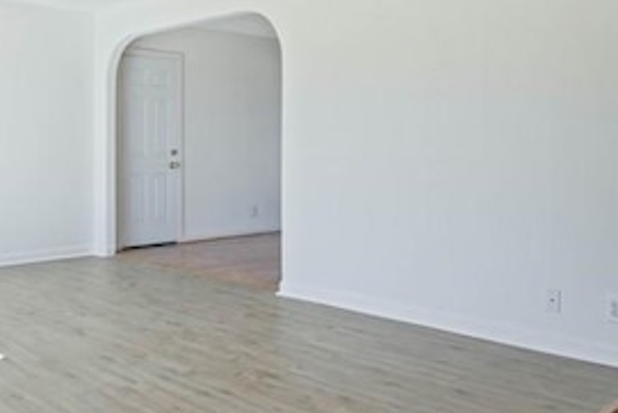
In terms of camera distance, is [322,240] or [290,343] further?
[322,240]

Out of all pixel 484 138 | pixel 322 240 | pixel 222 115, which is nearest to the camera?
pixel 484 138

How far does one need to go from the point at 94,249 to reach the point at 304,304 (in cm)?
294

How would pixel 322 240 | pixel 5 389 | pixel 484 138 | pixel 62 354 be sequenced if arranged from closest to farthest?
pixel 5 389 → pixel 62 354 → pixel 484 138 → pixel 322 240

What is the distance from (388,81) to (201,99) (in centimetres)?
411

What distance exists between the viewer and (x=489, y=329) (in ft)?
14.6

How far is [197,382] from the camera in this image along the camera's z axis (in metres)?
3.40

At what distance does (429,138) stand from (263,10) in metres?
1.74

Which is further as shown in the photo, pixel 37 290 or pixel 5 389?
pixel 37 290

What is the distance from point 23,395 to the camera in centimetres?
306

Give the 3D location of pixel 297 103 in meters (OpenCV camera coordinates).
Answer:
(-0.10, -0.77, 5.22)

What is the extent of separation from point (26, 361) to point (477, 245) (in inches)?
106

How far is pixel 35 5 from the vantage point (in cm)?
638

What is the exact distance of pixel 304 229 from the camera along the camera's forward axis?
5271 millimetres

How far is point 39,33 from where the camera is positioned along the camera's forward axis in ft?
21.2

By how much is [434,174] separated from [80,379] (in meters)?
2.49

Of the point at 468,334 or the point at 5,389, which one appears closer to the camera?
the point at 5,389

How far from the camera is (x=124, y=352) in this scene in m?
3.81

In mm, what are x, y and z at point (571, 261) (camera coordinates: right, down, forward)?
(1373, 278, 4157)

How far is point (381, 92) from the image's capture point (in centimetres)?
478

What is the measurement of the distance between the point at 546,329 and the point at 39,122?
4764 mm

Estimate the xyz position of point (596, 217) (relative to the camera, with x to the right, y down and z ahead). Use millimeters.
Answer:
(1469, 42, 4056)

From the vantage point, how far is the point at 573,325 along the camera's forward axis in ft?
13.7
